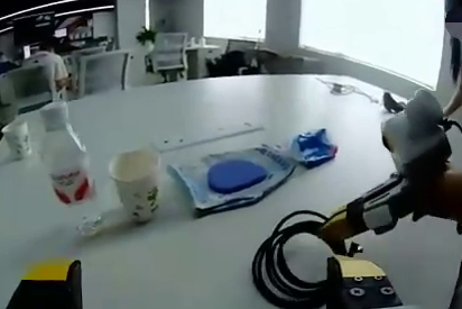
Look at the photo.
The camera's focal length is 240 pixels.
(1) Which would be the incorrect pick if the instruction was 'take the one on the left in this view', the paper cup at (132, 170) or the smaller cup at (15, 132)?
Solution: The paper cup.
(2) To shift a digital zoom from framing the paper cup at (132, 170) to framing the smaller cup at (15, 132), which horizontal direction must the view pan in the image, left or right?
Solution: Left.
